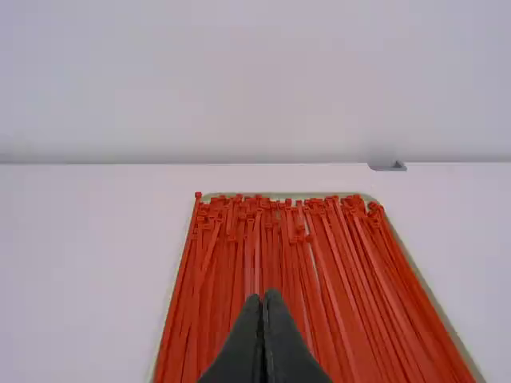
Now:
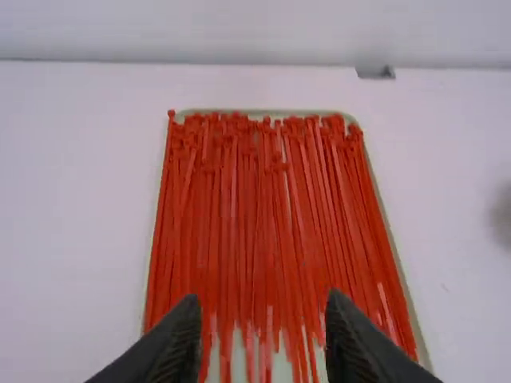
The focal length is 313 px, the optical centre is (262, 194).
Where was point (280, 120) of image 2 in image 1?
[301, 201]
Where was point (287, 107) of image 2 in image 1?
[305, 191]
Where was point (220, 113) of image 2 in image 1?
[244, 196]
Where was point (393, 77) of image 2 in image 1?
[404, 169]
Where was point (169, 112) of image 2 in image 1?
[196, 194]
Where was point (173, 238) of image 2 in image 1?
[192, 300]
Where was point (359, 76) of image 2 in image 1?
[372, 168]
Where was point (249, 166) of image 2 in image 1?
[272, 237]
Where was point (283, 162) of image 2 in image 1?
[307, 234]
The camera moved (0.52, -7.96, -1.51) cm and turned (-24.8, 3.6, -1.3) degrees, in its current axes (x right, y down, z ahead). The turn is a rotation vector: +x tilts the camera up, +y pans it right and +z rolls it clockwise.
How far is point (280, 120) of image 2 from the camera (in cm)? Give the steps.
Match in image 1: (301, 201)
Lens distortion: small
Without the rotation = (301, 201) rotated by (24.8, -3.6, 1.3) degrees = (285, 59)
Parallax in y = 59 - 120 = -61 px
Pixels from centre = 59 - 194 = -135 px
Depth = (focal length × move down - pixels from centre × move ahead) / parallax = (313 × (-7.96) - (-135) × (-1.51)) / (-61) = (-2491.48 - 203.85) / (-61) = -2695.33 / (-61) = 44.2 cm
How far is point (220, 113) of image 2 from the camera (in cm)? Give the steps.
Match in image 1: (244, 196)
Lens distortion: small
Without the rotation = (244, 196) rotated by (24.8, -3.6, 1.3) degrees = (223, 51)
Parallax in y = 51 - 113 = -62 px
Pixels from centre = 51 - 194 = -143 px
Depth = (focal length × move down - pixels from centre × move ahead) / parallax = (313 × (-7.96) - (-143) × (-1.51)) / (-62) = (-2491.48 - 215.93) / (-62) = -2707.41 / (-62) = 43.7 cm
